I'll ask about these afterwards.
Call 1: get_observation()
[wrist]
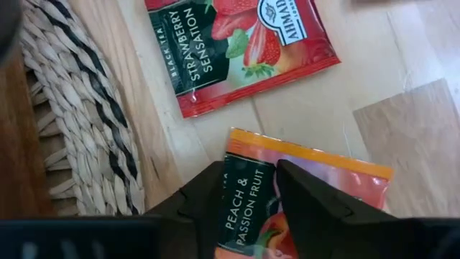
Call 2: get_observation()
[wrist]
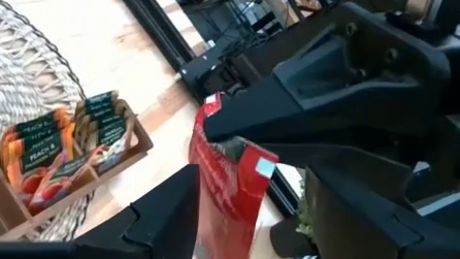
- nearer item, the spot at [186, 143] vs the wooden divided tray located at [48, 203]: the wooden divided tray located at [48, 203]
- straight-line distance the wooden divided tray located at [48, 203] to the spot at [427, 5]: 31.9 cm
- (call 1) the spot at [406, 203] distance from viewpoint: 9.9 cm
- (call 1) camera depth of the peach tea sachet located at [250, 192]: 9.9 cm
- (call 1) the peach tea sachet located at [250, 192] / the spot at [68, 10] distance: 10.5 cm
